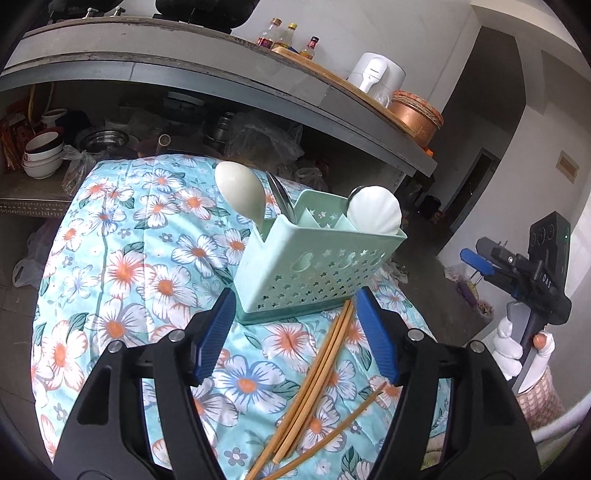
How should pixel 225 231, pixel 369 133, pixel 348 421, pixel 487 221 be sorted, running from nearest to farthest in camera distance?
pixel 348 421
pixel 225 231
pixel 369 133
pixel 487 221

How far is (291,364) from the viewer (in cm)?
20.7

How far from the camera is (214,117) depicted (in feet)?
2.426

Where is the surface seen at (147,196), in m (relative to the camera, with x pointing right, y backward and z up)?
(-0.222, -0.282, 0.058)

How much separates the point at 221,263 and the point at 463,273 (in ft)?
9.040

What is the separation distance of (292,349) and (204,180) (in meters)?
0.310

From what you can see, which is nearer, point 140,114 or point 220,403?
point 220,403

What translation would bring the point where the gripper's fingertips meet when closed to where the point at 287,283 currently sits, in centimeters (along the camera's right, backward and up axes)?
(-0.9, -8.3, -1.2)

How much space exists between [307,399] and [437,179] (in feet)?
16.767

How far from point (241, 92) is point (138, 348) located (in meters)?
0.427

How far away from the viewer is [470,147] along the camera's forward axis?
340.4 centimetres

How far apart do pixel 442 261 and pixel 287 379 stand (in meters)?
2.863

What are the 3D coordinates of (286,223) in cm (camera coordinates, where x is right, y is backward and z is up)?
(-0.7, -16.1, 0.8)

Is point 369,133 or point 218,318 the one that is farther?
point 369,133

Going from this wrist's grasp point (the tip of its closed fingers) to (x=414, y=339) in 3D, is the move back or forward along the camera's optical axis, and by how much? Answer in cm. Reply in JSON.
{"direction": "back", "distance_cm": 6.2}

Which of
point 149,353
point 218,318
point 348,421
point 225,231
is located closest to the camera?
point 149,353

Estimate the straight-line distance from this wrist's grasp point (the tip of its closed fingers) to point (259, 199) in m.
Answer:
0.097

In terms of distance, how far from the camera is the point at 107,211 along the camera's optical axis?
0.232m

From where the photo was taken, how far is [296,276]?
0.213 meters

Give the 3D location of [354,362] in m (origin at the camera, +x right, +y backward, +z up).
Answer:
(0.071, -0.244, -0.158)

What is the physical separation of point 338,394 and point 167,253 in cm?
24.9

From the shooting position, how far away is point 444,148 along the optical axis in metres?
3.834

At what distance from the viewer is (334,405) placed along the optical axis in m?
0.187

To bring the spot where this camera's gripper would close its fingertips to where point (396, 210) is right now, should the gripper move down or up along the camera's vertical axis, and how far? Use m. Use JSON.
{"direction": "up", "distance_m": 0.062}

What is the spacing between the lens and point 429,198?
413.0cm

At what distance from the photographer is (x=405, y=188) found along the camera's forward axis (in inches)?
167.12
